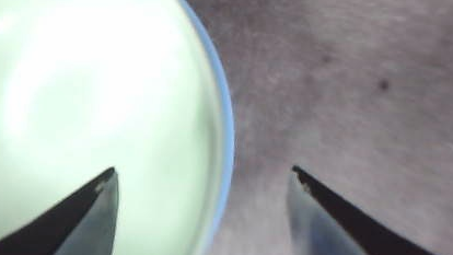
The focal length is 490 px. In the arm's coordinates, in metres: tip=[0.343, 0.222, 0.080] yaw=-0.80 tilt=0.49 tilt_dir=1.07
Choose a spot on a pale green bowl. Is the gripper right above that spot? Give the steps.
Pale green bowl: at (26, 59)
Going straight down, the gripper lands at: (204, 179)
Error right in the picture ≈ -0.081 m
Error up in the picture ≈ 0.041 m
Picture right, in the arm's axes = (cos(yaw), sin(yaw)) = (cos(-0.80), sin(-0.80)) = (0.697, -0.717)
Picture up, in the arm's axes = (-sin(yaw), cos(yaw)) = (0.717, 0.697)
Move = error right · picture right + error up · picture up = -0.081 · (0.697, -0.717) + 0.041 · (0.717, 0.697) = (-0.027, 0.087) m
New position = tip + move = (0.343, 0.222) + (-0.027, 0.087) = (0.316, 0.309) m
Length of the move = √((-0.027)² + 0.087²) = 0.091 m
Lined up (within 0.02 m)? 0.091 ≥ 0.02, so no
